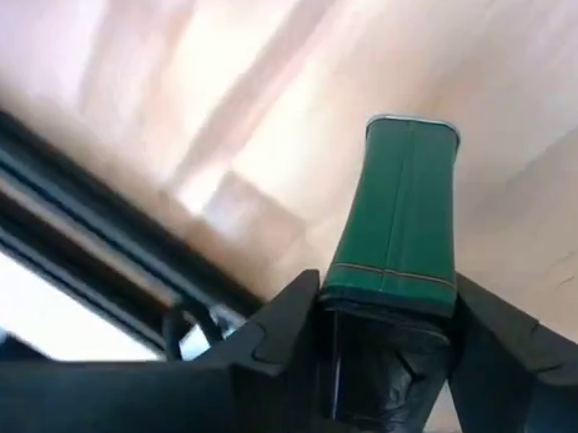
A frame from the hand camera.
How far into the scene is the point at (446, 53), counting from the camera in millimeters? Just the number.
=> 145
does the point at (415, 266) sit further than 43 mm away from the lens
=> yes
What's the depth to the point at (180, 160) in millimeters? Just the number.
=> 207
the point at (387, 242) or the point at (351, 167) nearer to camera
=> point at (387, 242)
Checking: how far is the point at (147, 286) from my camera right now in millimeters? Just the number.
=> 254
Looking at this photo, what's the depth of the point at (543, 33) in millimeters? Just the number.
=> 132
